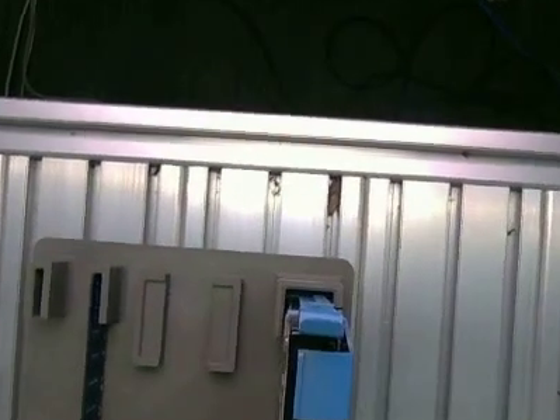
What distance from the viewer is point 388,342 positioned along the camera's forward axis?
361 millimetres

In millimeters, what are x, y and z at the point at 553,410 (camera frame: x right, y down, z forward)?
(181, 132, 349)

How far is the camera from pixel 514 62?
47.35 inches

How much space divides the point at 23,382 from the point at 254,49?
992 millimetres

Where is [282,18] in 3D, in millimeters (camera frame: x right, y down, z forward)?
(8, -413, 1235)

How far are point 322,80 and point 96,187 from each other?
2.978 feet

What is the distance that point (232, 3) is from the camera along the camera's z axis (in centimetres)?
124.4

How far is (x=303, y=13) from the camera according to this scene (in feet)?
4.05

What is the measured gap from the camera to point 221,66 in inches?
48.62

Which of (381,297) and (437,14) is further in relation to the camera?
(437,14)

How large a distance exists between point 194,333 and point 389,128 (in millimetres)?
183

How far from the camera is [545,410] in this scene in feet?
1.15

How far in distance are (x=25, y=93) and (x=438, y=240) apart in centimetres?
114.3

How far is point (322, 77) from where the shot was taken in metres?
1.22

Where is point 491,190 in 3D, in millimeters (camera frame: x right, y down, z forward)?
(141, -13, 364)

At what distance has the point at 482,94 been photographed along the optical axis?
1201 mm

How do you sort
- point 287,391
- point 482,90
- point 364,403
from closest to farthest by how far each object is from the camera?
point 287,391, point 364,403, point 482,90

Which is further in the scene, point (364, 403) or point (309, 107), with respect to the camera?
point (309, 107)

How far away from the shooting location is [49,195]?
14.80 inches

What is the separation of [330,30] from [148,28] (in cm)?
39.7

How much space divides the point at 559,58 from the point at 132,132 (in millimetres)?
1119

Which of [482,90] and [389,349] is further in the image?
[482,90]

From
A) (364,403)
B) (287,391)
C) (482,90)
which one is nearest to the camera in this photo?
(287,391)
